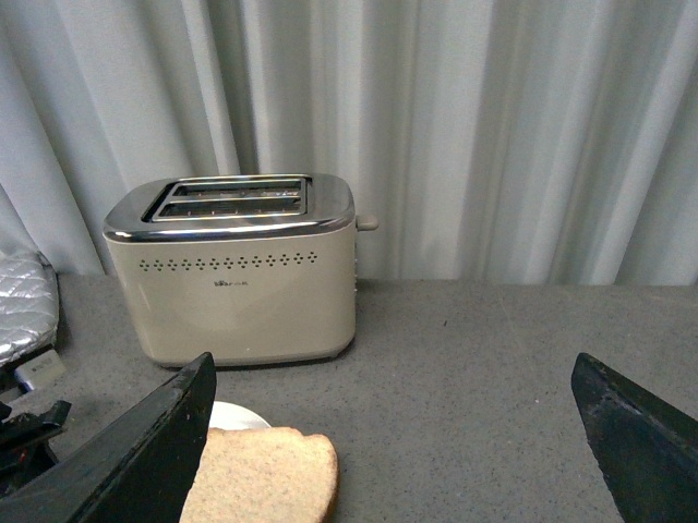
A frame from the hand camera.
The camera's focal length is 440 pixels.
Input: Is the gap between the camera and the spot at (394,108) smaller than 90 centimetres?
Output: Yes.
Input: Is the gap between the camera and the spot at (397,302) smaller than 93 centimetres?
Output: Yes.
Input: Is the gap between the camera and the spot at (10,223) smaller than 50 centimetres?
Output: No.
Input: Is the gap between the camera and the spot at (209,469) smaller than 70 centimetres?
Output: Yes.
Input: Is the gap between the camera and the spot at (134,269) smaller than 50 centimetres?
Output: Yes.
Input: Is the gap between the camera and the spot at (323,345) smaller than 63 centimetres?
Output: Yes.
